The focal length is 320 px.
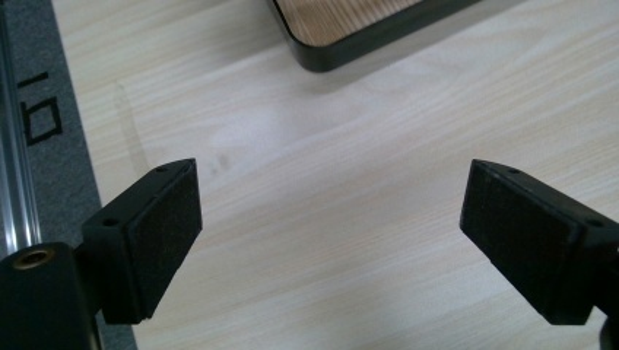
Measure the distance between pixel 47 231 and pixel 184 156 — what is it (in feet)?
3.121

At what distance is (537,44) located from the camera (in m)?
0.197

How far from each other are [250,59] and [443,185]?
14.7 centimetres

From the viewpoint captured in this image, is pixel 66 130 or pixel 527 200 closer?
pixel 527 200

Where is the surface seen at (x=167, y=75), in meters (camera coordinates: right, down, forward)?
(-0.097, -0.068, 0.215)

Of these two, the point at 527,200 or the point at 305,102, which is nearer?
the point at 527,200

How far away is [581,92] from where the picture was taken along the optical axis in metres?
0.190

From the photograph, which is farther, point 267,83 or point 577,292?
point 267,83

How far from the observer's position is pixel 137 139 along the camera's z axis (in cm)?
20.8

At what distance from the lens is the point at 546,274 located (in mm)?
71

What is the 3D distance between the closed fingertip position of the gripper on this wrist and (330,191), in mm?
78

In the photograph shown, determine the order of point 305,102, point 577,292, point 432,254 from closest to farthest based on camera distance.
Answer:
point 577,292, point 432,254, point 305,102

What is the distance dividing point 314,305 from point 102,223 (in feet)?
0.461

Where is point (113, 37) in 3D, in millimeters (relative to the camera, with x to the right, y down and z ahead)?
(-140, -99, 224)

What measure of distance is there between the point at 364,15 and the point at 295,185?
117 mm

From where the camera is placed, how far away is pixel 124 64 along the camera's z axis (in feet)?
0.719

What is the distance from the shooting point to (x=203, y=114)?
0.207m

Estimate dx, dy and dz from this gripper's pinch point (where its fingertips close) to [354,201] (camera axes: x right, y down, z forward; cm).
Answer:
(1.7, 0.8, 7.6)

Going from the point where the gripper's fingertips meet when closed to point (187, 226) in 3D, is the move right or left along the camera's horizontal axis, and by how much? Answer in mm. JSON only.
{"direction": "left", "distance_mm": 45}

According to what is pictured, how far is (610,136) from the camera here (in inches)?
7.24

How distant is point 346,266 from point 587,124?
0.542ft

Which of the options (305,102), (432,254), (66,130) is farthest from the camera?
(66,130)

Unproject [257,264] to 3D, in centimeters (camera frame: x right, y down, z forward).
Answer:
(-3.1, 5.3, 18.7)

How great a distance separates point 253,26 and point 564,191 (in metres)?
0.218

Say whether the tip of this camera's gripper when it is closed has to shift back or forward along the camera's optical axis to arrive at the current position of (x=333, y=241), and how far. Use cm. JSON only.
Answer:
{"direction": "forward", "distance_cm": 7.3}

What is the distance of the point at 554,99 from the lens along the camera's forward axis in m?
0.190

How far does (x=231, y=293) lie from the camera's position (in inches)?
7.31
